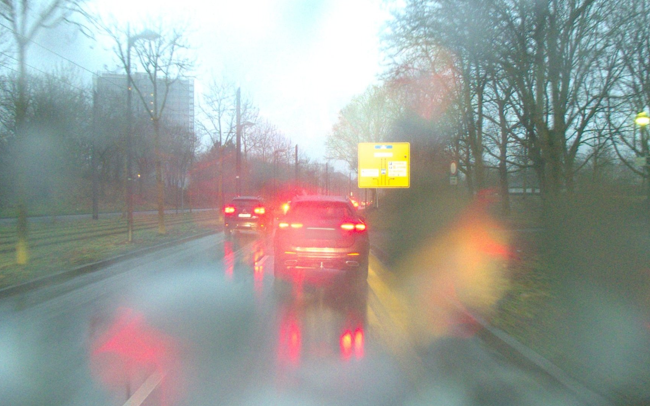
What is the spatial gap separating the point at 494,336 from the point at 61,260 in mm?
9800

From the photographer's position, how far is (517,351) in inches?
238

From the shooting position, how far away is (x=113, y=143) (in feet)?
151

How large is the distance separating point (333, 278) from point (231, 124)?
25.4m

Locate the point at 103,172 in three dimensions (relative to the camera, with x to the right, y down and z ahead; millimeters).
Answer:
(-25459, -3366, 70365)

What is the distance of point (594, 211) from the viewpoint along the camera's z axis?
3925 centimetres

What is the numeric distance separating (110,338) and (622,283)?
26.0ft

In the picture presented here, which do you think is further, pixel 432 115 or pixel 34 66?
pixel 432 115

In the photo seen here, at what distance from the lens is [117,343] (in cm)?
650

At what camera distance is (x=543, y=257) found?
1472 cm

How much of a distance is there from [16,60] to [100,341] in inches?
298

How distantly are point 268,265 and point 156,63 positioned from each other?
13944 millimetres

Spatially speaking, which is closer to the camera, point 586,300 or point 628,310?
point 628,310

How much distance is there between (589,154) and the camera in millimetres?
40787

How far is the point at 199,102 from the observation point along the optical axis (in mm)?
34882

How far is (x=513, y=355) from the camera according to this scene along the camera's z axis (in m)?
6.14

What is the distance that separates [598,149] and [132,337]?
39.2 m

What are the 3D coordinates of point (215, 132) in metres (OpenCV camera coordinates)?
(-6.22, -3.83, 34.85)

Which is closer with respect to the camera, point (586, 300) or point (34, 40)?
point (586, 300)

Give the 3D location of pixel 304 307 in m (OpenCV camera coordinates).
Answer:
(-0.37, 1.77, 10.93)

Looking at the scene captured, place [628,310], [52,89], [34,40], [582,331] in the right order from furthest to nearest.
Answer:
[52,89], [34,40], [628,310], [582,331]

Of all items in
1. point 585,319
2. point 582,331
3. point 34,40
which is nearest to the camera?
point 582,331

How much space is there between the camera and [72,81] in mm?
35560
